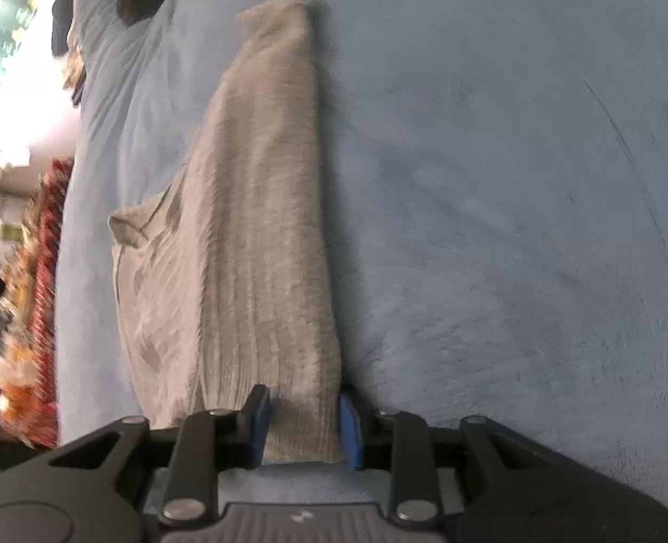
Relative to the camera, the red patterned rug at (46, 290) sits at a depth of 109.9 cm.
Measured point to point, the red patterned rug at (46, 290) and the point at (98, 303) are 101.3 cm apart.
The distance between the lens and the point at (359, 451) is 9.0 cm.
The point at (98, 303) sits 38.4 cm from the camera.
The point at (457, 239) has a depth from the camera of 13.8 cm.
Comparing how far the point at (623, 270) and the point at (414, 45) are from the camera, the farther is the point at (414, 45).
